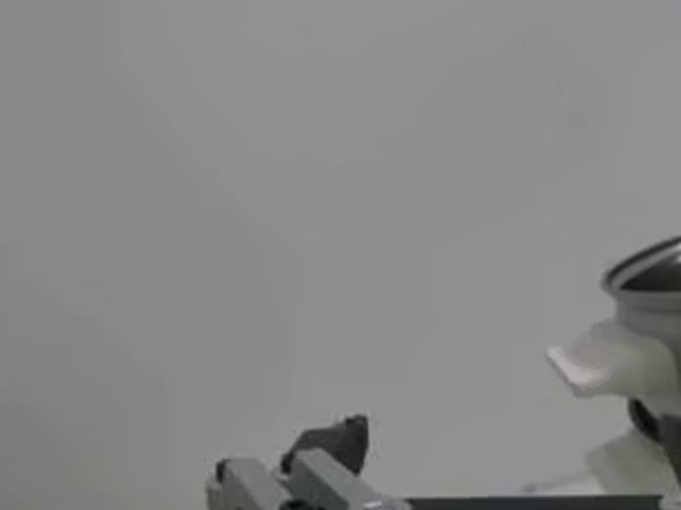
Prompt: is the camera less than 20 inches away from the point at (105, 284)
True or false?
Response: false

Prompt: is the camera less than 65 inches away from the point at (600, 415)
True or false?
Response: true

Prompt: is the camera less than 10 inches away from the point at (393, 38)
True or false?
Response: false

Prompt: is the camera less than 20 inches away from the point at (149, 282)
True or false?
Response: false

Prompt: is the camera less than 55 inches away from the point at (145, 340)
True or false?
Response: true

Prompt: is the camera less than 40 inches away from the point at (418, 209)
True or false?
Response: true

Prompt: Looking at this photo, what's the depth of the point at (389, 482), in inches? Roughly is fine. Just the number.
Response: 27

